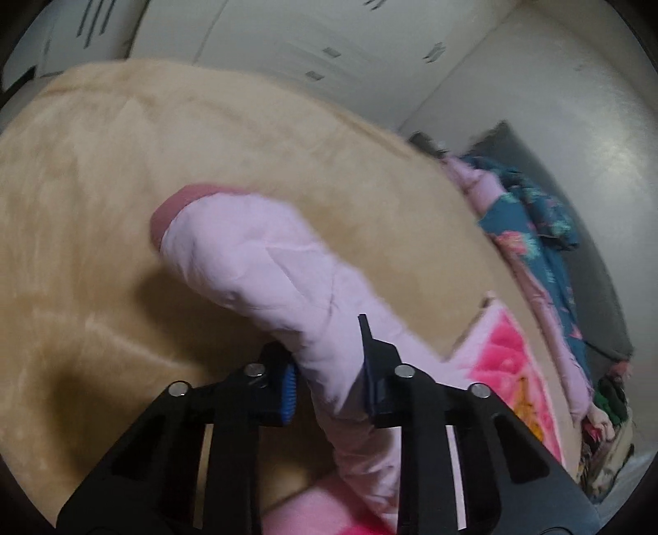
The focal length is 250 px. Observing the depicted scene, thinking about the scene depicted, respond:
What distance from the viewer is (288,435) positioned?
13.5cm

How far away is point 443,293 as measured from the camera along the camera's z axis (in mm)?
371

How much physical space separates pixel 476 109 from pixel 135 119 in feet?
7.895

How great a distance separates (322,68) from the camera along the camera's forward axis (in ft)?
4.341

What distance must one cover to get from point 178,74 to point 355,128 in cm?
49.7

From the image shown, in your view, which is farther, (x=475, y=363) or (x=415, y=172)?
(x=415, y=172)

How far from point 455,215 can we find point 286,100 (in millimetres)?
603

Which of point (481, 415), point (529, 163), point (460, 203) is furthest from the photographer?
point (529, 163)

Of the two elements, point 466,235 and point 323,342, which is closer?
point 323,342

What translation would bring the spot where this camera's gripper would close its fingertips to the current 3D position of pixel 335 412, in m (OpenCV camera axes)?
(0.003, 0.021, -0.048)

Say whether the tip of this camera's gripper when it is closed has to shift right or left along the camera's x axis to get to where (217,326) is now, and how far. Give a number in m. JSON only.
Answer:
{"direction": "left", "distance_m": 0.073}

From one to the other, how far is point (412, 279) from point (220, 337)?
10.62 inches

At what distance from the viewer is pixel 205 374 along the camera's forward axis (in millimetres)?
130

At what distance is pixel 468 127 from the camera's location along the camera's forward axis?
68.68 inches

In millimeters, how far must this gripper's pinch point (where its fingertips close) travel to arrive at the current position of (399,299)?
188

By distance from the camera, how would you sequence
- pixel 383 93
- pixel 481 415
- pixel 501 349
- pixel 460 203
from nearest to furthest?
1. pixel 481 415
2. pixel 501 349
3. pixel 460 203
4. pixel 383 93

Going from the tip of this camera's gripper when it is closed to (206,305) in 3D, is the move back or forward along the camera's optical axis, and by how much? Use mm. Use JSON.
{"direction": "forward", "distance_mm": 26}

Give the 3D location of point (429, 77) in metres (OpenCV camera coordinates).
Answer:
(0.908, -1.649, 1.680)

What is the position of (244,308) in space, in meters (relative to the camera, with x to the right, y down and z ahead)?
(-0.029, 0.016, 0.081)

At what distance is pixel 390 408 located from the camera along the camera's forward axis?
2.54 inches

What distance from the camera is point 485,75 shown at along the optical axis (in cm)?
147.5

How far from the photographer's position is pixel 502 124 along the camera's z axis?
1419mm

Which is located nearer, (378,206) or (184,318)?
(184,318)

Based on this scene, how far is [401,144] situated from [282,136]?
2.211 feet

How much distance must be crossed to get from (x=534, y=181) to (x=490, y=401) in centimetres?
195.5

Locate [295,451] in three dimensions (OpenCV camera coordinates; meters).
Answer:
(-0.021, 0.123, 0.130)

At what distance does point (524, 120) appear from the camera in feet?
4.451
